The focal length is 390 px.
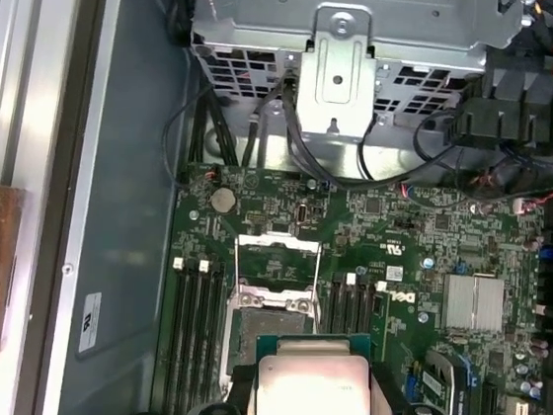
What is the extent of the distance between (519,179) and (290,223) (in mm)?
193

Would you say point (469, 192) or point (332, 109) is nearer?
point (332, 109)

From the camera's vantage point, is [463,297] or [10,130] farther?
[10,130]

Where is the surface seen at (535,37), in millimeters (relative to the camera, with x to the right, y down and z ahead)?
(158, -104, 235)

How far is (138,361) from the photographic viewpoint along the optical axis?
28.6 cm

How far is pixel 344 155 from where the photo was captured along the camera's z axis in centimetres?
34.3

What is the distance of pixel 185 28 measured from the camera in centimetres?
27.5

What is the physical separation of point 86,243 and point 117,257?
0.154ft

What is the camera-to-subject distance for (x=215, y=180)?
33.0 cm

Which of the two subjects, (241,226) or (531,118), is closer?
(531,118)

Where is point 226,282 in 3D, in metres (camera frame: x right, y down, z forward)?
(-0.040, 0.061, 0.318)

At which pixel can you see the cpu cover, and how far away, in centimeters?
(278, 266), 31.9 centimeters

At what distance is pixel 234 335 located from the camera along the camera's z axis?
312 mm

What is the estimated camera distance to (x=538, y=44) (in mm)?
241

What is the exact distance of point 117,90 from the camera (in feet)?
0.657

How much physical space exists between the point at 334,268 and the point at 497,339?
0.143m

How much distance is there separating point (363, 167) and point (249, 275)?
0.131 meters

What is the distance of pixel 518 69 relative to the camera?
0.805 ft
